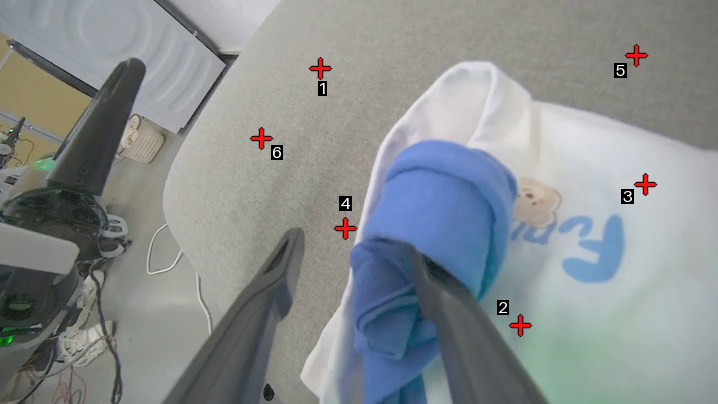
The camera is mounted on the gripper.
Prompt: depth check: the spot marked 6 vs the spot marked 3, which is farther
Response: the spot marked 6

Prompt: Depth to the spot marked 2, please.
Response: about 12.9cm

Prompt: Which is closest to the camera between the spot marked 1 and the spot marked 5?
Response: the spot marked 5

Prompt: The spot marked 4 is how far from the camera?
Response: about 19.6cm

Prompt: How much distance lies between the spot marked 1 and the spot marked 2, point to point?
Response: about 26.5cm

